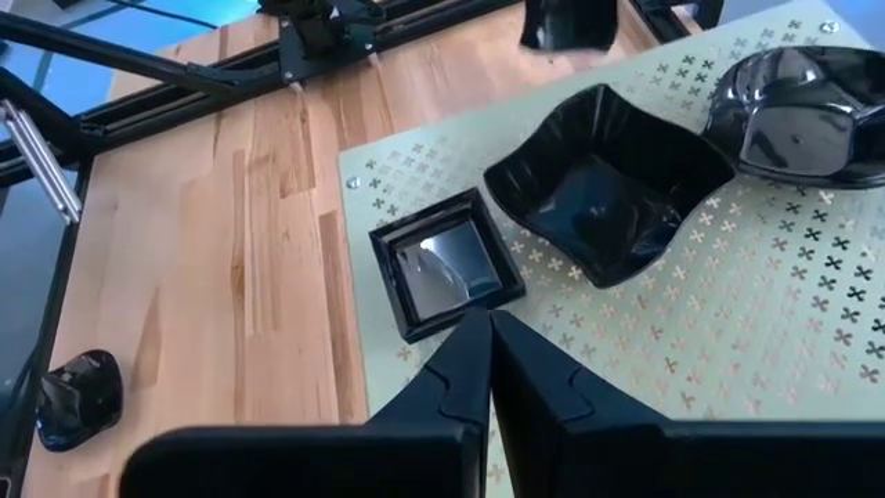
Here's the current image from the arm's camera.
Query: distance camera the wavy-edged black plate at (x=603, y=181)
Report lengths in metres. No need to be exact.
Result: 0.24 m
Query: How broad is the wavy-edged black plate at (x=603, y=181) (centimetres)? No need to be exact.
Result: 9 cm
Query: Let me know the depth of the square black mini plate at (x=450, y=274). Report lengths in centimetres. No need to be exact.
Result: 23 cm
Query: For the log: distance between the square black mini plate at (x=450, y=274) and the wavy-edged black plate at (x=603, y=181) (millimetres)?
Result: 99 mm
